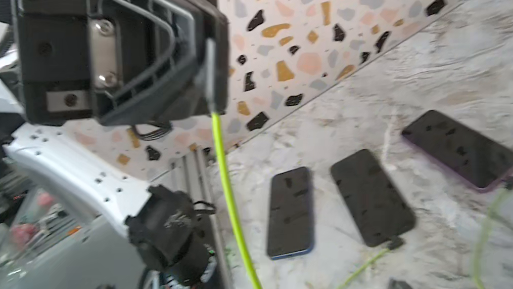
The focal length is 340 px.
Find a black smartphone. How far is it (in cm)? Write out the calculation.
Location: (291, 194)
Edges: (290, 170), (290, 256)
Apparent span = 256 - 170 = 86 px
True span: about 13.9 cm
Distance = focal length * true span / apparent span = 340 * 13.9 / 86 = 55.0 cm
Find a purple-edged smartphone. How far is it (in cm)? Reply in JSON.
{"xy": [460, 148], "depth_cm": 46.5}
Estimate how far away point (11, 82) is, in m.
0.304
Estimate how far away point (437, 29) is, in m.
0.706
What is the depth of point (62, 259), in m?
0.716
